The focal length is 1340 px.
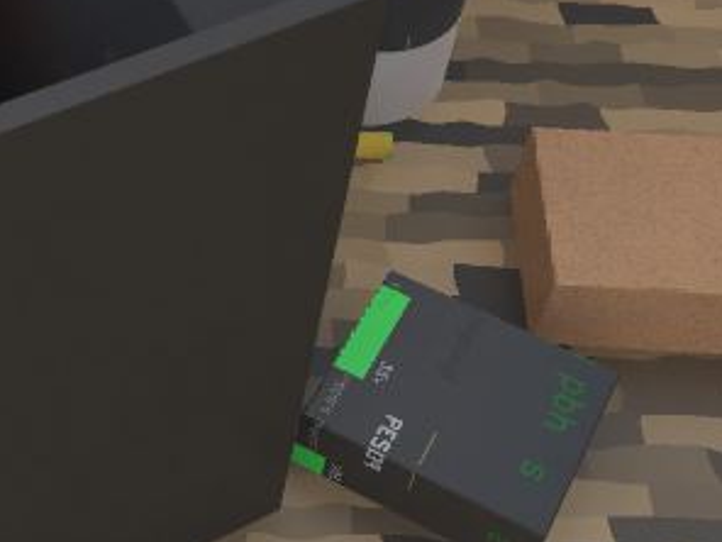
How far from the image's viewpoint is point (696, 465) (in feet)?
1.571

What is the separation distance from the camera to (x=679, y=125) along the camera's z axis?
0.580 m

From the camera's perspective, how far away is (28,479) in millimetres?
332

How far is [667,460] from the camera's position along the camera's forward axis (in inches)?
18.83

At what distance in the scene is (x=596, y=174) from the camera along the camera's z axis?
1.659 ft

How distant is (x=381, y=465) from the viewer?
1.415 feet

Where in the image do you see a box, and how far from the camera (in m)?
(454, 421), 0.439 m
